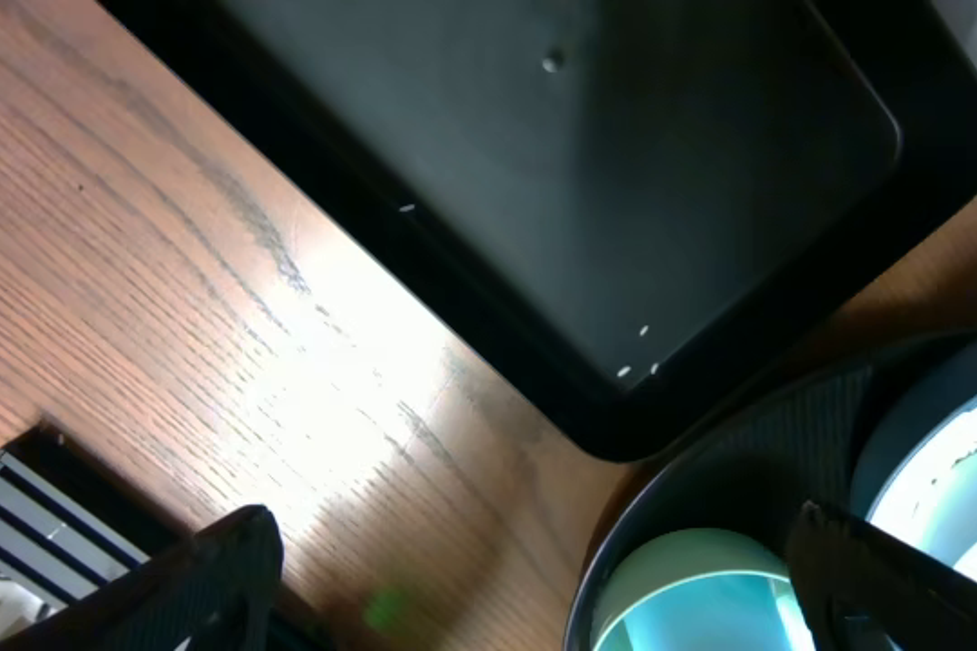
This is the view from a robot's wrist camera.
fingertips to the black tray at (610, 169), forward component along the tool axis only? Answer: 0.174 m.
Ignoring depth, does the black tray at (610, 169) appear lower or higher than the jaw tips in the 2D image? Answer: Higher.
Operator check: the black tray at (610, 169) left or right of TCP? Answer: Right.
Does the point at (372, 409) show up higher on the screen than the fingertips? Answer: Yes.
